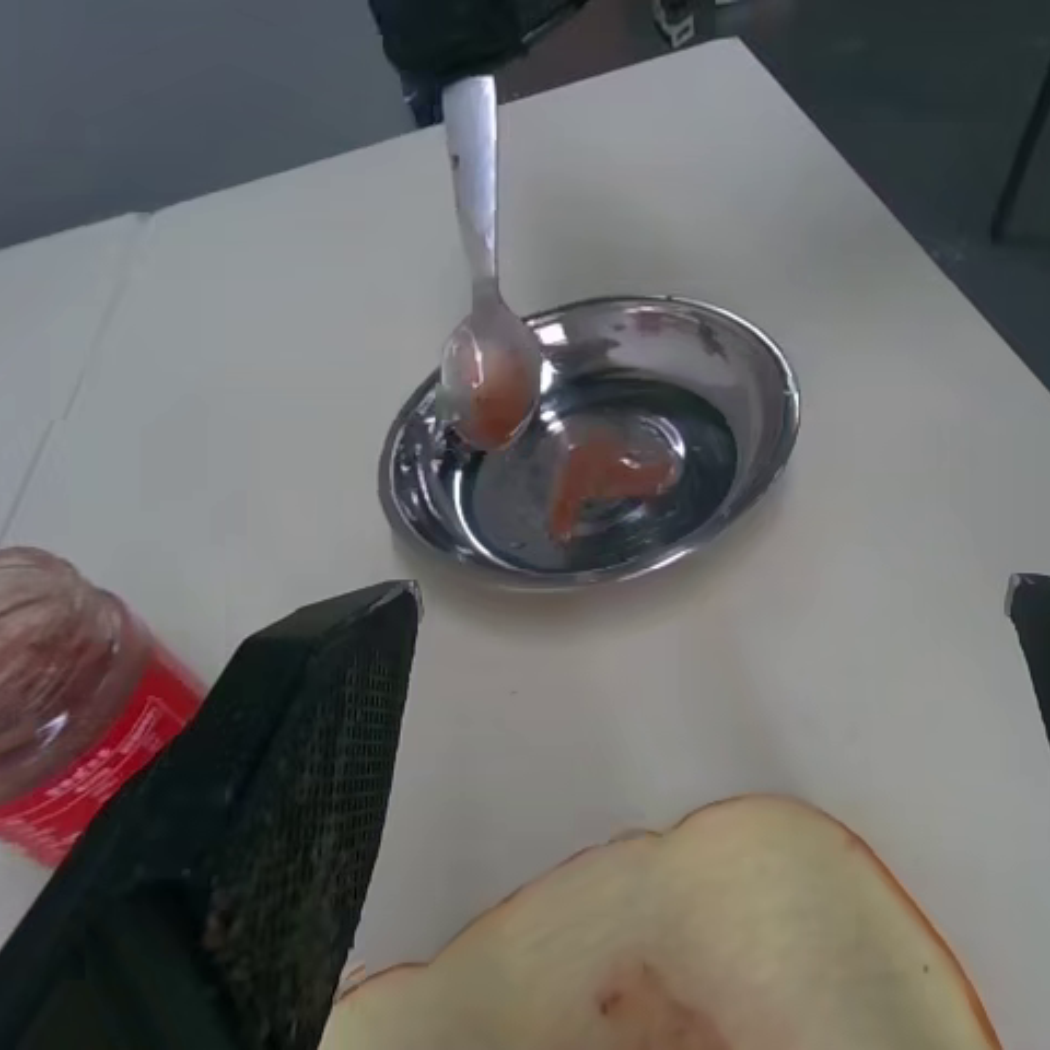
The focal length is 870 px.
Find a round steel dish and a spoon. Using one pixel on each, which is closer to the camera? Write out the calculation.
Round steel dish: pixel (681, 370), depth ≈ 31.1 cm
Spoon: pixel (493, 359), depth ≈ 24.5 cm
Compare the depths: 24.5 < 31.1
Answer: spoon
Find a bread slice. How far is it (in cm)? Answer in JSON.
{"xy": [749, 928], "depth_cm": 17.9}
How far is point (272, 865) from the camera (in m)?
0.062
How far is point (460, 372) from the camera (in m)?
0.247
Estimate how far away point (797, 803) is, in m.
0.195
